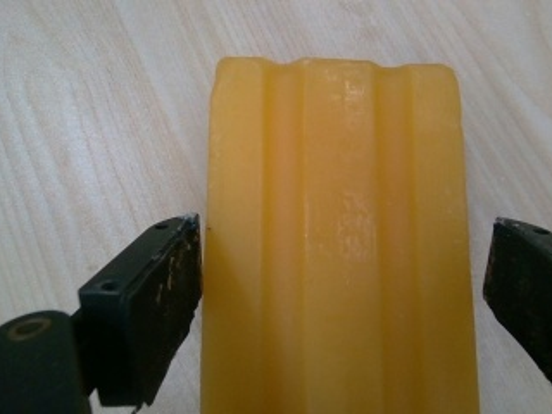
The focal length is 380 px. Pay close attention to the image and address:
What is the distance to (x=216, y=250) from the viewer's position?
0.09 metres

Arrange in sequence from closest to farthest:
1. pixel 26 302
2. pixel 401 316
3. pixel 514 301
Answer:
pixel 514 301 → pixel 401 316 → pixel 26 302

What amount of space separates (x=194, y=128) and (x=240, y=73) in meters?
0.04

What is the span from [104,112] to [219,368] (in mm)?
94

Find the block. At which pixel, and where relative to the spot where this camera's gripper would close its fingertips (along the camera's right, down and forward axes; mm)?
[338,226], offset (-1, -1, -11)

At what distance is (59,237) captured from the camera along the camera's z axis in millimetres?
131

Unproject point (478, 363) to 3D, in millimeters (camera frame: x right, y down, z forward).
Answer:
(71, 55, 126)

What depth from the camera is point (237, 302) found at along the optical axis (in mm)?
100

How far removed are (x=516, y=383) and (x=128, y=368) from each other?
0.13 meters

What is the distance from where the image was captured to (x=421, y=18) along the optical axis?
13.8 cm

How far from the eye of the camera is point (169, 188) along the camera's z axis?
0.13m

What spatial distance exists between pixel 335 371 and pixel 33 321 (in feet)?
0.22

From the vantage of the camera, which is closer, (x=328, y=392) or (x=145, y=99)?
(x=328, y=392)

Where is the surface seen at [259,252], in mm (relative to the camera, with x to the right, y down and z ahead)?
(-4, 12, 101)

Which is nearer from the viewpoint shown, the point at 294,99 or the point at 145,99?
the point at 294,99

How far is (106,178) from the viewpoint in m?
0.13

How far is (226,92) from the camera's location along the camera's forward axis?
10.6cm

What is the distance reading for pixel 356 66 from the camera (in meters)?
0.11
